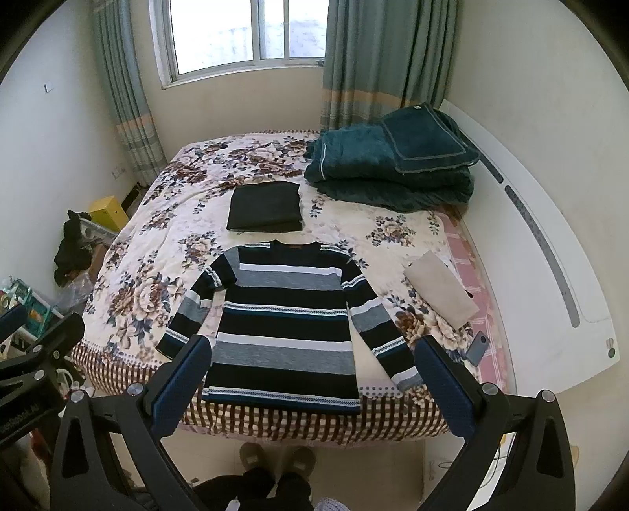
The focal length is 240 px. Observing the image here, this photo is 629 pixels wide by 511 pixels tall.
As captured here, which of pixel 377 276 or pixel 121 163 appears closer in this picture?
pixel 377 276

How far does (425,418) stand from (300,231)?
0.87m

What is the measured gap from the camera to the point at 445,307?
0.81 meters

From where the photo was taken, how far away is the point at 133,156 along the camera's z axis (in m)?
1.65

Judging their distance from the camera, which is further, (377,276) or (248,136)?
(248,136)

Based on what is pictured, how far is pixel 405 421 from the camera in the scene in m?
0.61

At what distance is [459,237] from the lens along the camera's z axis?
42.83 inches

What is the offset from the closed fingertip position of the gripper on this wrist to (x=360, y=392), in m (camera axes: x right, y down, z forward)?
(0.131, 0.348, 0.518)

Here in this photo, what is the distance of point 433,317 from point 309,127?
168.4 cm

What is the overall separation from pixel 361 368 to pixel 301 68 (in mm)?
1890

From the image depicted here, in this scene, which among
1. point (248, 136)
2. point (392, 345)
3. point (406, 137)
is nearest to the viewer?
point (392, 345)

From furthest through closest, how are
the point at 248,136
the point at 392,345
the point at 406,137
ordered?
the point at 248,136, the point at 406,137, the point at 392,345

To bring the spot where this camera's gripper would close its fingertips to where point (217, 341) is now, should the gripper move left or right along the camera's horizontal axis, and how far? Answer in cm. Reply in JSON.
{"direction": "left", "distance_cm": 31.6}

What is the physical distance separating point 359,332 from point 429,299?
0.31 m

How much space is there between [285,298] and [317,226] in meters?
0.37

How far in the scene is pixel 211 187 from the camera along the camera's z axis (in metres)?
1.16

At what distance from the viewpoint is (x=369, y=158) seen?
0.98 metres

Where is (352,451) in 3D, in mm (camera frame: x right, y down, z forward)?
(174, 902, 907)

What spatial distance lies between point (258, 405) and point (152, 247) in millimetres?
842

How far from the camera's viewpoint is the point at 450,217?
1173mm

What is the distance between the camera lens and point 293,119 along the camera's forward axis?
1675 mm

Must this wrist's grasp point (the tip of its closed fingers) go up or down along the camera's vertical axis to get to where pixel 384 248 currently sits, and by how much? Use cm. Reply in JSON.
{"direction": "up", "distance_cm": 10.9}

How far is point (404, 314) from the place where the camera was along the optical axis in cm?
82.7

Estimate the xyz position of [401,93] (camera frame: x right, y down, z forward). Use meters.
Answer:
(0.632, -1.282, 1.373)

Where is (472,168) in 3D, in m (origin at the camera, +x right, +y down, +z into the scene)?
(0.897, -0.559, 1.091)

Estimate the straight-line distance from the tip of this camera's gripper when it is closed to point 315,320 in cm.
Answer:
66.6

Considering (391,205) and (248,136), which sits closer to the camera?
(391,205)
